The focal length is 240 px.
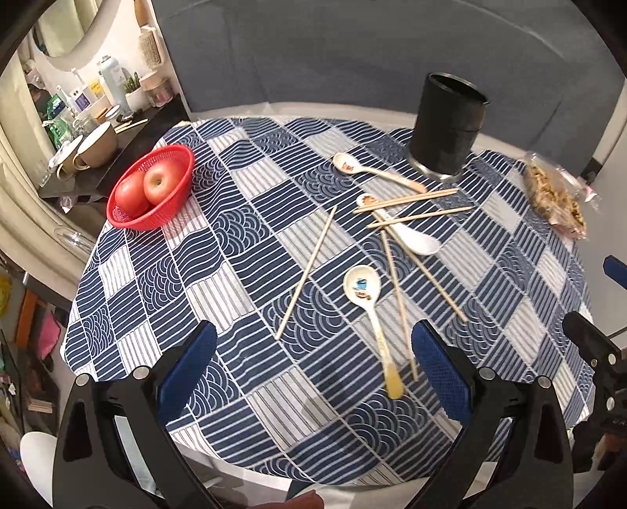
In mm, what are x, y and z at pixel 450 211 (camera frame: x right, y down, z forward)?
(207, -65, 317)

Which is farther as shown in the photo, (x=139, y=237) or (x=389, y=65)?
(x=389, y=65)

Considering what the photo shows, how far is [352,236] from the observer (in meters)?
0.307

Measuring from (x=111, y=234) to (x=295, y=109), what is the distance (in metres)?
0.476

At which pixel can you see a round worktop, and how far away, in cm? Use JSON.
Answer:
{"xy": [129, 282], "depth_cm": 28.6}

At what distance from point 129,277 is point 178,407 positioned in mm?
322

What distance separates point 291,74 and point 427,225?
0.415 metres

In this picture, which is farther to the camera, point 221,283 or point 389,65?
point 389,65

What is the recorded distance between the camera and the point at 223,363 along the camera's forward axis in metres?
0.236

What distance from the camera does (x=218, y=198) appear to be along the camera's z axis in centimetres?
34.1

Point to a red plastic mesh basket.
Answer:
[173, 188]

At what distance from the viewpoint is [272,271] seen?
28.8 cm

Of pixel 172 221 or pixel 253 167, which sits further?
pixel 253 167

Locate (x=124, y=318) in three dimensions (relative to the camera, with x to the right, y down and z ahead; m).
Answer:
(-0.269, 0.091, 0.259)

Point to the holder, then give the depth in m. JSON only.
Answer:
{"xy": [447, 129], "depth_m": 0.272}

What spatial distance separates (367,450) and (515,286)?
0.974 feet

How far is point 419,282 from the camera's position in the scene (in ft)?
0.895

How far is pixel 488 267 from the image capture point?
0.905ft

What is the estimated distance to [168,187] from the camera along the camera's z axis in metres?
0.294

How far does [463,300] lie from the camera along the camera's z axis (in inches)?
10.15
